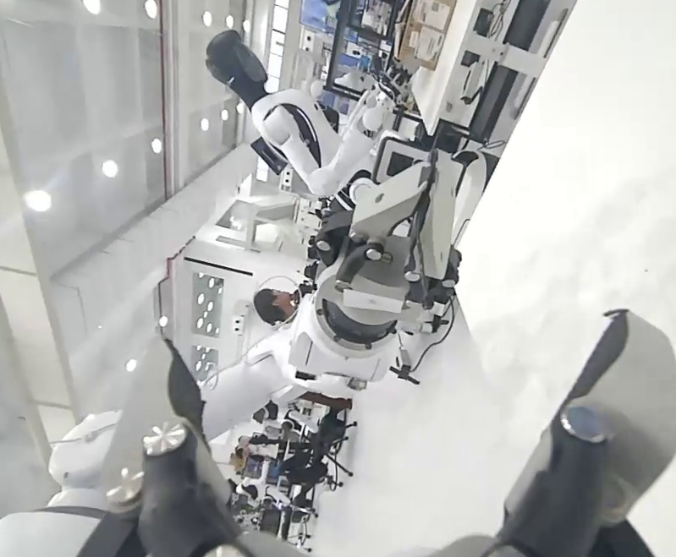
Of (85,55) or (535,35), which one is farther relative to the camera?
(85,55)

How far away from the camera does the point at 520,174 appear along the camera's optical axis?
0.47 metres

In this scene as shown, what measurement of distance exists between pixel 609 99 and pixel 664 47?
5.1 centimetres

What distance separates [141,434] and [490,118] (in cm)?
266.6

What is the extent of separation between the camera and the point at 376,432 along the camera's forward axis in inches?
132.93

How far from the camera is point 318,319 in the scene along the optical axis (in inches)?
11.92

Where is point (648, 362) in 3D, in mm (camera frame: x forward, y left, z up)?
(72, -66, -18)

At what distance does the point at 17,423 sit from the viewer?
456.5 cm

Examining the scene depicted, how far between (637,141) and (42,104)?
4899mm

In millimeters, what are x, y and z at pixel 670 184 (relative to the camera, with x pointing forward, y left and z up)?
(244, -229, 64)

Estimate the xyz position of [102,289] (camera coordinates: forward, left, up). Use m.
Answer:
(4.699, 2.641, -0.155)

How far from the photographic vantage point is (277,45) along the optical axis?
5.41 m

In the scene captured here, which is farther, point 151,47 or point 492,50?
point 151,47

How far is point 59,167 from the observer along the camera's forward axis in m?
4.26

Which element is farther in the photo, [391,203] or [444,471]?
[444,471]

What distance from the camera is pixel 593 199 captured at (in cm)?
31.8

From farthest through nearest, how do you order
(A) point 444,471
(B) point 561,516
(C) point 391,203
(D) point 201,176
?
(D) point 201,176 > (A) point 444,471 > (C) point 391,203 > (B) point 561,516

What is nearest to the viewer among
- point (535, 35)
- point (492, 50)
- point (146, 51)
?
point (492, 50)

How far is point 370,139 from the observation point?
144.4 centimetres

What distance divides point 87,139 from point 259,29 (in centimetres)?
253.9

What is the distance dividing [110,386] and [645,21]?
6185 millimetres

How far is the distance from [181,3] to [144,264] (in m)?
3.08

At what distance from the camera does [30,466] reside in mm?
4631
